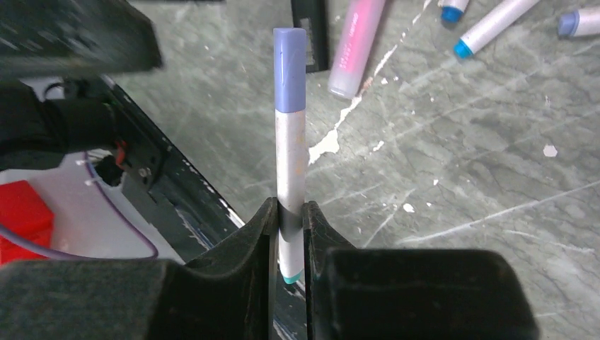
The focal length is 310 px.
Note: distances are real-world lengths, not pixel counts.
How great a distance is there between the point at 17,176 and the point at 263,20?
631mm

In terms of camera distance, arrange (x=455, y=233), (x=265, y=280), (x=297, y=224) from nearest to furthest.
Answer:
1. (x=265, y=280)
2. (x=297, y=224)
3. (x=455, y=233)

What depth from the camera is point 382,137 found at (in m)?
0.232

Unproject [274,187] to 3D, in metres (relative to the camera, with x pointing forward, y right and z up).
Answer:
(0.293, -0.029, -0.018)

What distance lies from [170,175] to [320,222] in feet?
0.987

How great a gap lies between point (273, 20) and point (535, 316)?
294 mm

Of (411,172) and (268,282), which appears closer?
(268,282)

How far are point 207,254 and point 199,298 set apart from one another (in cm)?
3.7

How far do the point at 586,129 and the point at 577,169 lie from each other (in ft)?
0.077

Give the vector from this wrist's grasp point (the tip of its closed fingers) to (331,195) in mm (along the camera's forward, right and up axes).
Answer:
(116, 28, -4)

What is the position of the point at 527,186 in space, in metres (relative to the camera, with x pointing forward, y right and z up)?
(0.194, 0.142, -0.012)

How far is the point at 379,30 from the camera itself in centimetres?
21.5

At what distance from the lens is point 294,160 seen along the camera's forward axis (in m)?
0.129

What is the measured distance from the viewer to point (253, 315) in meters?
0.068

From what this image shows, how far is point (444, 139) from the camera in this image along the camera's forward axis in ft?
0.693

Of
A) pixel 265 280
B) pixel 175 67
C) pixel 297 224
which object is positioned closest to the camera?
pixel 265 280

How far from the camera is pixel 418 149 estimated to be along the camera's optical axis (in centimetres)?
22.1

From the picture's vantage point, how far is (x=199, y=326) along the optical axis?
45mm

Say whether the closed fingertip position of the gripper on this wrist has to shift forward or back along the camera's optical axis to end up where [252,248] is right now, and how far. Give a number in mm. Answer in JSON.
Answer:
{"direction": "back", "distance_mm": 65}

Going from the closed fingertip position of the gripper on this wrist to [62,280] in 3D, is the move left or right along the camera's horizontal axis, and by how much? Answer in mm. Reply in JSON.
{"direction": "left", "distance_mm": 20}

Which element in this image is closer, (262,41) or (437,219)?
(437,219)

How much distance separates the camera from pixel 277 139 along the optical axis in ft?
0.416

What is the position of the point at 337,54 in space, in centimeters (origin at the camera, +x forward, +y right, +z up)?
(21.9, 2.3, 8.1)

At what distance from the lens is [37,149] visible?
0.287m

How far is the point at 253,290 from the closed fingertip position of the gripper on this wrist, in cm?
8.1

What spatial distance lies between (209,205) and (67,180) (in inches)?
12.30
